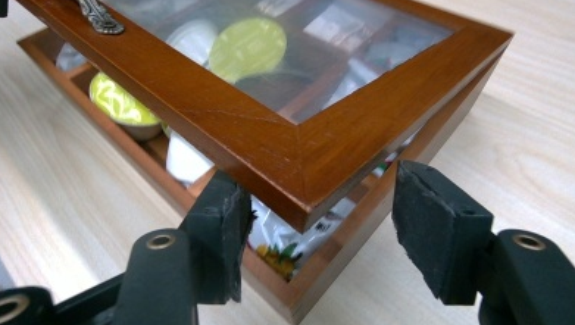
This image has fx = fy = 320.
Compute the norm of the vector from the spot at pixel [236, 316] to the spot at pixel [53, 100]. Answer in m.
0.233 meters

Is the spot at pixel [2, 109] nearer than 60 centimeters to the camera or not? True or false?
true

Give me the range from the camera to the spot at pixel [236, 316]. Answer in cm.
16.0 centimeters

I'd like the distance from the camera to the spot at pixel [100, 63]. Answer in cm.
11.2 centimeters

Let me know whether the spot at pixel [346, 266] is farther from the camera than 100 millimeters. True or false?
true

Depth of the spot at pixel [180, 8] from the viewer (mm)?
230 millimeters

